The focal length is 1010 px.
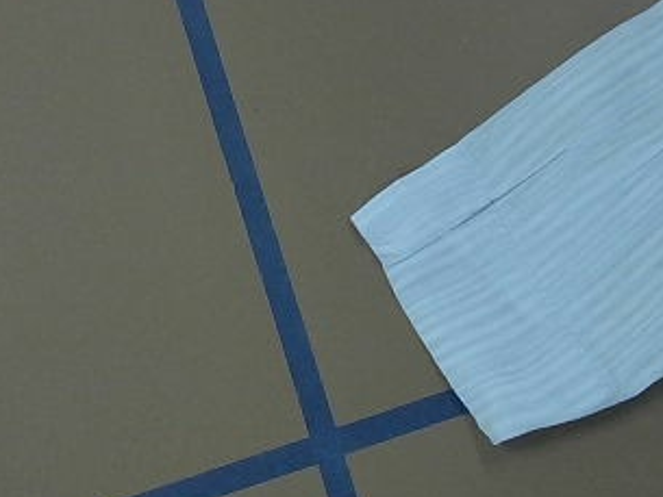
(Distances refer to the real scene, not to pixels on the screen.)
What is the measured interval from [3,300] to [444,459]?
0.173 meters

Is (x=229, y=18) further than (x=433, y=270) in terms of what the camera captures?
Yes

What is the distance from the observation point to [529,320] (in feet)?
1.188

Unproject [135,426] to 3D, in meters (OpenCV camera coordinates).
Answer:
(-0.070, 0.064, 0.374)

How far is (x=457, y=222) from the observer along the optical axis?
0.371 metres

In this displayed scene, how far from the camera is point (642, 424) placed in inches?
13.96

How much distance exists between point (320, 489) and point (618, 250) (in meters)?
0.138

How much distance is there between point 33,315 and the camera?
38.4 cm

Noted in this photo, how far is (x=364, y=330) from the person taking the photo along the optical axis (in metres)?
0.371

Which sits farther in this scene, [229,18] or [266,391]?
[229,18]

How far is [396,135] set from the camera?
1.250ft

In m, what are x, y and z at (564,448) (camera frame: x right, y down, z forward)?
(0.083, 0.071, 0.356)

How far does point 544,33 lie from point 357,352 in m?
0.141

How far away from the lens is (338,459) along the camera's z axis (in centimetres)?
36.4

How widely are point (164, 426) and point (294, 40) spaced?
15.3cm

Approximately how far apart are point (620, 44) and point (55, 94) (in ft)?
0.715

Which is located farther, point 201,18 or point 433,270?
point 201,18

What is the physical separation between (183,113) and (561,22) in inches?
5.88

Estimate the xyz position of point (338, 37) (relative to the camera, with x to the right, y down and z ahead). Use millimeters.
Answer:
(3, -82, 390)

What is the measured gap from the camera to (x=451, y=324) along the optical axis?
14.40 inches

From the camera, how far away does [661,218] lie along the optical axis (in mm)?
363
